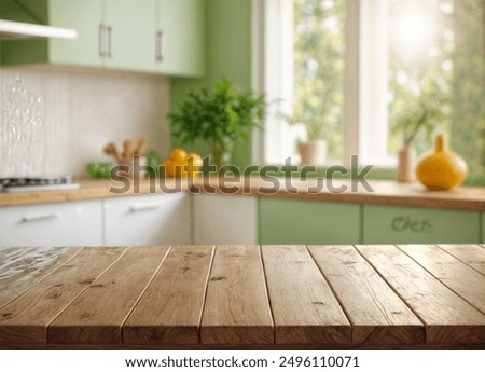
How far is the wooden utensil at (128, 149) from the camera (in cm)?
399.4
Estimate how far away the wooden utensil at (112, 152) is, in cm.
396.3
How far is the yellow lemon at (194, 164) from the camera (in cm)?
391.2
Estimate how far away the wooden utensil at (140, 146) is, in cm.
403.1
